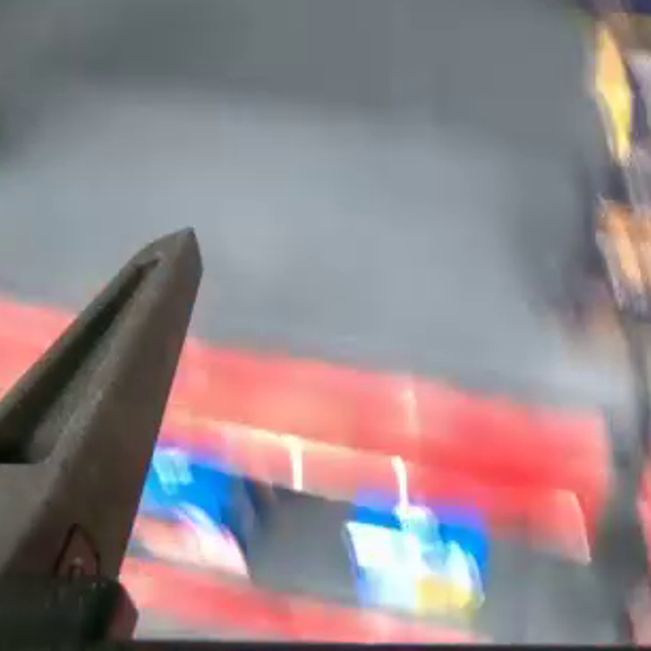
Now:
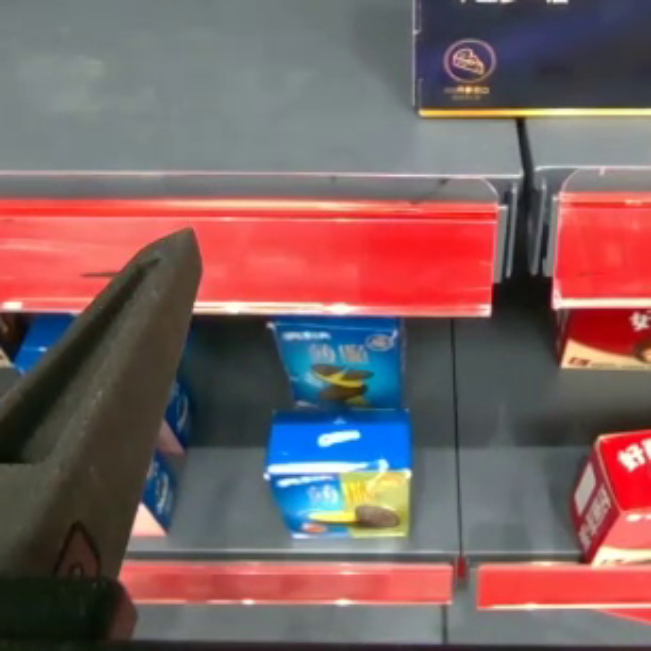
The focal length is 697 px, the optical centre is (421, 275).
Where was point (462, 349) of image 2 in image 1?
hidden
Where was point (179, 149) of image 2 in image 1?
[340, 329]
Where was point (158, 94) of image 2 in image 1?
[328, 265]
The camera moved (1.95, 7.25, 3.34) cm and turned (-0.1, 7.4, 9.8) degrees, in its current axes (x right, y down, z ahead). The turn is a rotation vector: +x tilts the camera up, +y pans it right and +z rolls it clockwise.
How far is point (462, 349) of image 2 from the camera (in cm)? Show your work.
Same point in image 1: hidden, so can't triangulate
Depth by eye ≈ 65.7 cm
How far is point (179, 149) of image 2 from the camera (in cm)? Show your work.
Same point in image 1: (340, 329)
Lens distortion: small
Corrected for the turn = (340, 329) rotated by (0.1, -7.4, -9.8) degrees = (258, 350)
Shift in y = 350 − 149 = 201 px
Pixels from centre = 350 − 275 = 75 px
Depth = (focal length × move down − pixels from centre × move ahead) / shift = (697 × 7.25 − 75 × 3.34) / 201 = (5053.25 − 250.5) / 201 = 4802.75 / 201 = 23.9 cm
